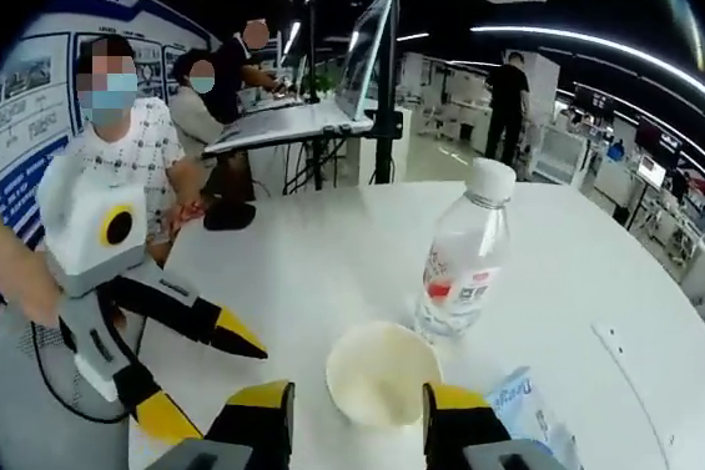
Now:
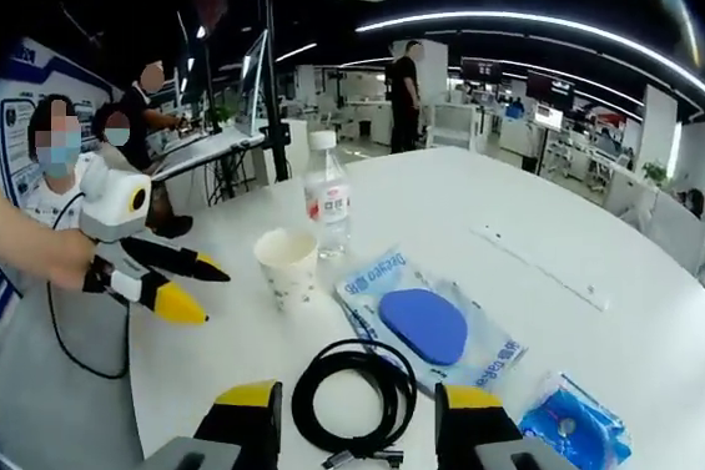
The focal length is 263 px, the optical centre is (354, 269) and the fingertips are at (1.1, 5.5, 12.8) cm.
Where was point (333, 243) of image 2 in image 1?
[447, 331]
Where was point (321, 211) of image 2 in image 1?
[451, 297]
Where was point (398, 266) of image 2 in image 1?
[522, 395]
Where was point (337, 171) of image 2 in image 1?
[495, 245]
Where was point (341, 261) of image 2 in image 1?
[449, 354]
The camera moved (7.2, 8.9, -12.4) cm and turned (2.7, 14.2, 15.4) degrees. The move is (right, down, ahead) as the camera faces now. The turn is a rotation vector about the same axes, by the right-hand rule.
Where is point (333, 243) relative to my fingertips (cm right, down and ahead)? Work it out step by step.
Same point in image 1: (447, 331)
Lens distortion: small
Without the rotation = (447, 331) rotated by (-2.7, -14.2, -15.4) degrees = (393, 323)
Disparity in y = 323 - 243 = 80 px
Pixels from centre = 323 - 269 = 54 px
Depth = (focal length * move down - pixels from centre * move ahead) / disparity = (263 * 8.9 - 54 * (-12.4)) / 80 = (2340.7 - (-669.6)) / 80 = 3010.3 / 80 = 37.6 cm
Right of the camera = (x - centre x) * depth / focal length = (333 - 354) * 37.6 / 263 = -3.0 cm
Down from the camera = (y - centre y) * depth / focal length = (243 - 269) * 37.6 / 263 = -3.7 cm
Offset = (right, down, depth) - fingertips = (-3.0, -3.7, 37.6) - (1.1, 5.5, 12.8) = (-4.1, -9.2, 24.8) cm
Between the fingers? no
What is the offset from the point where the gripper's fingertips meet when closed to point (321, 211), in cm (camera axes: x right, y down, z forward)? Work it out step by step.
Same point in image 1: (451, 297)
Lens distortion: small
Without the rotation = (451, 297) rotated by (-2.7, -14.2, -15.4) degrees = (388, 291)
Disparity in y = 291 - 211 = 80 px
Pixels from centre = 291 - 269 = 22 px
Depth = (focal length * move down - pixels from centre * move ahead) / disparity = (263 * 8.9 - 22 * (-12.4)) / 80 = (2340.7 - (-272.8)) / 80 = 2613.5 / 80 = 32.7 cm
Right of the camera ~ -4.2 cm
Down from the camera ~ -7.4 cm
Offset = (right, down, depth) - fingertips = (-4.2, -7.4, 32.7) - (1.1, 5.5, 12.8) = (-5.3, -12.9, 19.9) cm
Between the fingers? no
